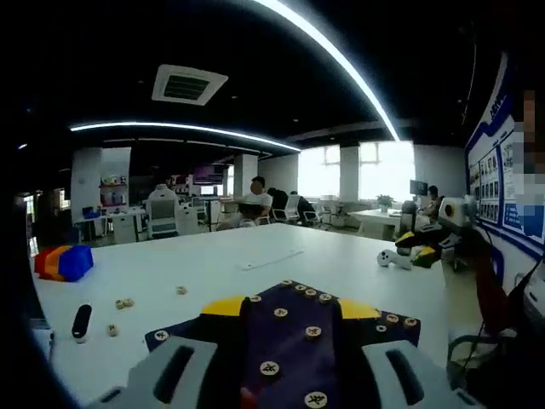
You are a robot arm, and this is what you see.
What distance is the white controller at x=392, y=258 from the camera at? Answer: ~54.5 centimetres
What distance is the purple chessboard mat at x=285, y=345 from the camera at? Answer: ~24.2 centimetres
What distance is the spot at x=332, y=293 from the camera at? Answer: ~41.5 centimetres
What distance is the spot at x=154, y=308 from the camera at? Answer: ~28.4 centimetres
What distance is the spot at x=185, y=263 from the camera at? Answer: ~55.0 centimetres
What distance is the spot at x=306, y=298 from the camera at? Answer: ~39.2 centimetres
